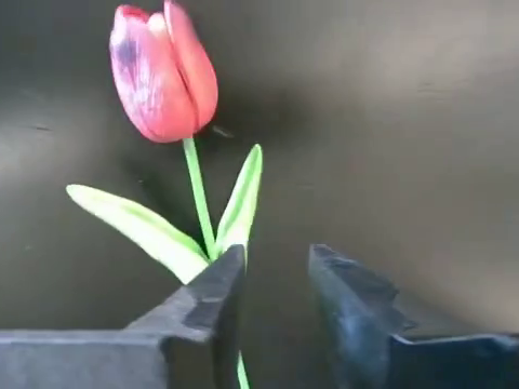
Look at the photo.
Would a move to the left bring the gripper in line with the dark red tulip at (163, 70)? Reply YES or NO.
YES
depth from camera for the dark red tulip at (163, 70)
About 110 millimetres from the camera.
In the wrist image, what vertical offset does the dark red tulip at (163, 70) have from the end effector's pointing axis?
It's 55 millimetres up.
